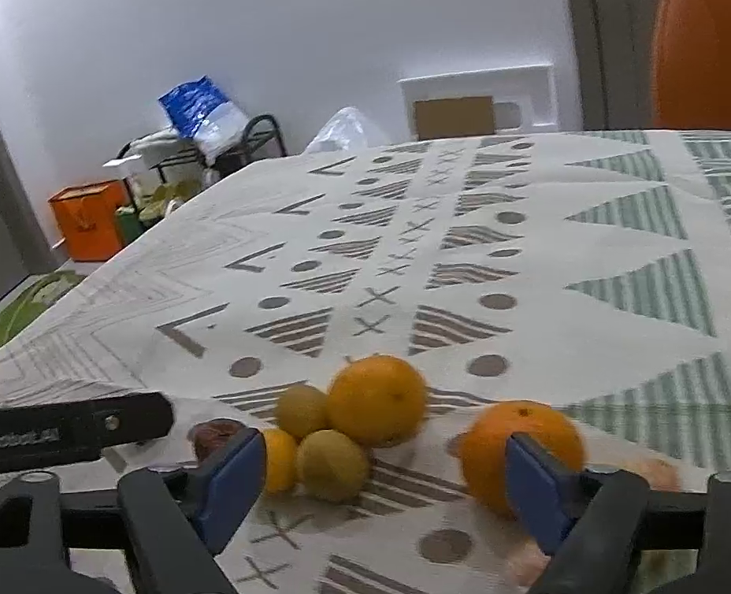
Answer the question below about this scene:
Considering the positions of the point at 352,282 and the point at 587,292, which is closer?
the point at 587,292

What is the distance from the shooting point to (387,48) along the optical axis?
168.0 centimetres

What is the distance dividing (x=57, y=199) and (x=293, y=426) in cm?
259.8

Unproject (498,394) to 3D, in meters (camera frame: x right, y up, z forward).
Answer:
(0.056, -0.041, 0.243)

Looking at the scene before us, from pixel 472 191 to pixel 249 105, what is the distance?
1.727m

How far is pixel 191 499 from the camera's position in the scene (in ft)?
0.301

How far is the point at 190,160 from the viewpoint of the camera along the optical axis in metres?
2.014

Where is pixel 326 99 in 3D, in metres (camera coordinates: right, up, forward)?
(-0.130, 0.644, 1.849)

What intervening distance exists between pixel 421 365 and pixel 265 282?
0.140 meters

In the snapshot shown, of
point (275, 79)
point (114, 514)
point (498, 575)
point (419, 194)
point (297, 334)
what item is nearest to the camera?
point (114, 514)

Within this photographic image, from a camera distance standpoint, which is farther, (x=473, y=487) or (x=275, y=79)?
(x=275, y=79)

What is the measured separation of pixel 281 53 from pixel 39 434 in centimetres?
186.2

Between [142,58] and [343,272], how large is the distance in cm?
205.0

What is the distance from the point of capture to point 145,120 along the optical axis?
2157 mm

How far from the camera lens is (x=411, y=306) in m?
0.304

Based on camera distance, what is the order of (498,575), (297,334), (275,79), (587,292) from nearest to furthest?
1. (498,575)
2. (587,292)
3. (297,334)
4. (275,79)

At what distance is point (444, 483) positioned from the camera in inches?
8.31

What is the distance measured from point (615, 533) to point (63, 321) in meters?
0.420

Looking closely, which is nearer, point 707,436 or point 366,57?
point 707,436

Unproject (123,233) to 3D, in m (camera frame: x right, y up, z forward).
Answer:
(-0.999, 0.261, 2.277)

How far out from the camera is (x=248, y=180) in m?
0.580

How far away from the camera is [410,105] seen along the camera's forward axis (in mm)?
1710

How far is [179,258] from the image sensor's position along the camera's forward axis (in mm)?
446
